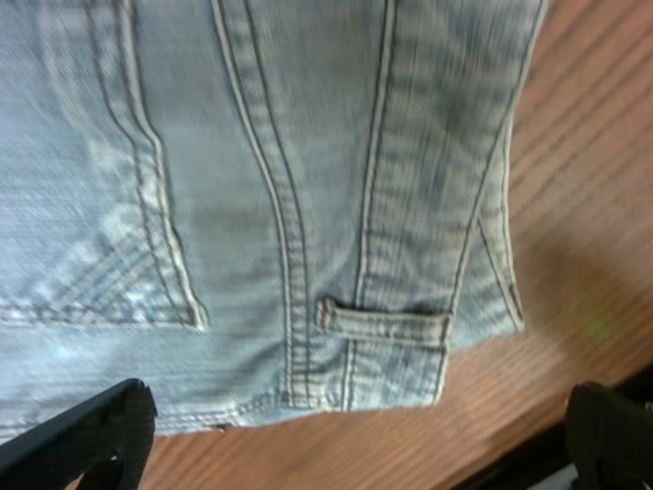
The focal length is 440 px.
- Which is closer: the spot at pixel (x=445, y=90), the spot at pixel (x=501, y=289)?
- the spot at pixel (x=445, y=90)
- From where this photo was taken, how far away is the spot at pixel (x=557, y=110)?
- roughly 17.3 cm
- camera to the spot at pixel (x=90, y=229) distance pls
- roughly 20.1 cm
- Give the depth of the spot at pixel (x=203, y=436) relative to the camera.
- roughly 25.9 cm
- How far apart are the spot at pixel (x=72, y=369) and the spot at pixel (x=203, y=436) in real space, point to point?
- roughly 7.9 cm
